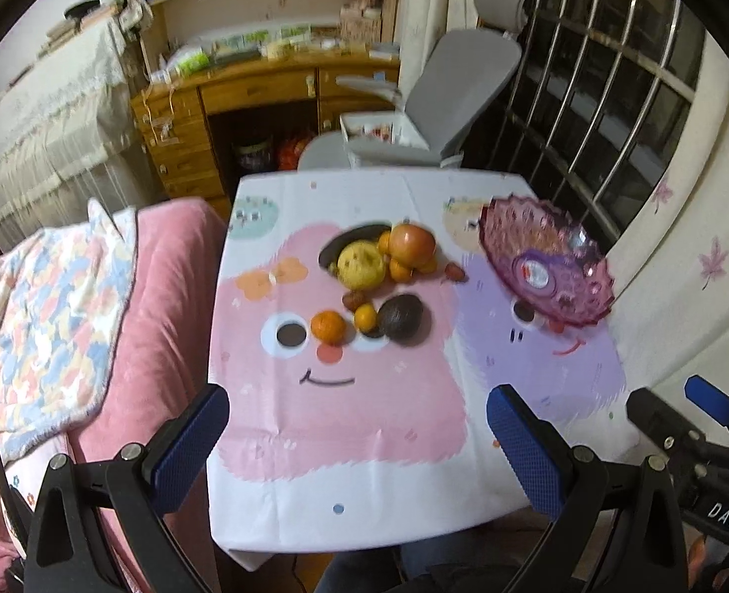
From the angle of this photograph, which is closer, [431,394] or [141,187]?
[431,394]

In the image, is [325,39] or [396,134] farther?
[325,39]

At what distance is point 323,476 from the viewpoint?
0.312 m

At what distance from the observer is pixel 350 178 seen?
23.55 inches

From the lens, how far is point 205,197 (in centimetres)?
138.4

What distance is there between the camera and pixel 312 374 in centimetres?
38.0

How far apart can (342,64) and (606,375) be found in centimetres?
129.6

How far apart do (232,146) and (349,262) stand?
142.3 centimetres

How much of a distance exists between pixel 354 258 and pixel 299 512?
0.328 meters

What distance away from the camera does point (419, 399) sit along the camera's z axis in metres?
0.369

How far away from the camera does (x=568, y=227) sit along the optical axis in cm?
49.1

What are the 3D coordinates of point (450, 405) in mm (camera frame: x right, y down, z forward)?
(112, 139, 366)

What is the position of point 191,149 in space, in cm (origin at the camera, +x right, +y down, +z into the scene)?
(-79.2, -68.7, 113.8)

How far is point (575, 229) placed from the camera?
48.3 cm

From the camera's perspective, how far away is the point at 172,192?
1302mm

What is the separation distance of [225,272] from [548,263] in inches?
22.63

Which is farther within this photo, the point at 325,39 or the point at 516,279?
the point at 325,39

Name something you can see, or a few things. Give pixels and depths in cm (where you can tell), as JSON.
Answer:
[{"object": "grey office chair", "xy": [445, 96], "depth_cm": 73.8}, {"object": "patterned blanket", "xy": [43, 311]}, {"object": "dark avocado", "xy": [400, 317], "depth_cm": 37.9}, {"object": "cartoon tablecloth", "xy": [356, 410], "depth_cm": 35.8}, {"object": "orange mandarin", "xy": [328, 326], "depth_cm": 38.2}, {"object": "red apple", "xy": [411, 244], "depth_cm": 40.5}]
